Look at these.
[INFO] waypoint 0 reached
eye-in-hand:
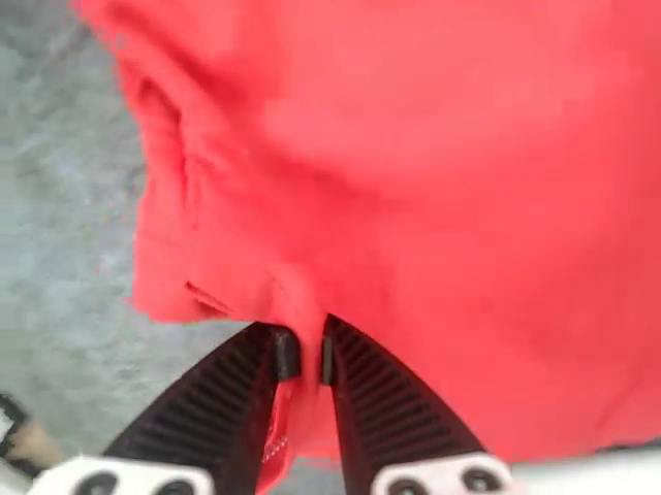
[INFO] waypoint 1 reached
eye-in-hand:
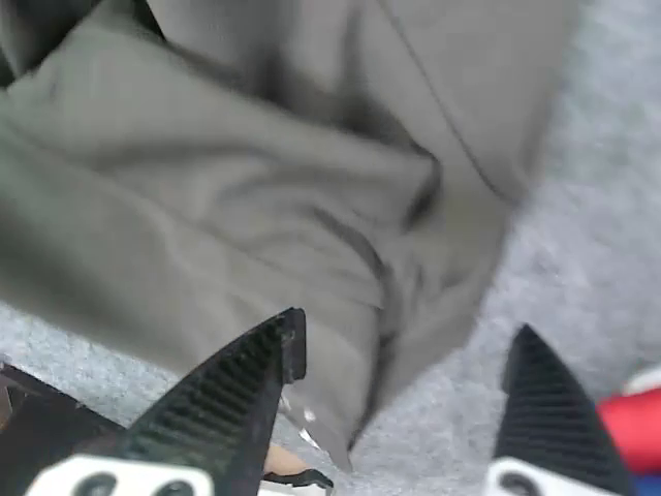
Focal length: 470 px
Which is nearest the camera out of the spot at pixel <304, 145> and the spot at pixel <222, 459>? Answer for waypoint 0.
The closer one is the spot at pixel <222, 459>.

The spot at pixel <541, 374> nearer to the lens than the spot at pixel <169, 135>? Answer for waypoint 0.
no

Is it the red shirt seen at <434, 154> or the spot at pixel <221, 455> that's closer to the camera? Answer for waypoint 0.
The spot at pixel <221, 455> is nearer.

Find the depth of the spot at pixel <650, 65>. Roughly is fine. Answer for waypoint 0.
12 centimetres.

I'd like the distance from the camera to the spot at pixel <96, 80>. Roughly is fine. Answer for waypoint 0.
Roughly 14 centimetres.

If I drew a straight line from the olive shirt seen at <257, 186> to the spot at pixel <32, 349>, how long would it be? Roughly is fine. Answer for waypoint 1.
About 15 centimetres apart.

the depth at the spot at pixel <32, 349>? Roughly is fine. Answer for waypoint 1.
About 23 centimetres.

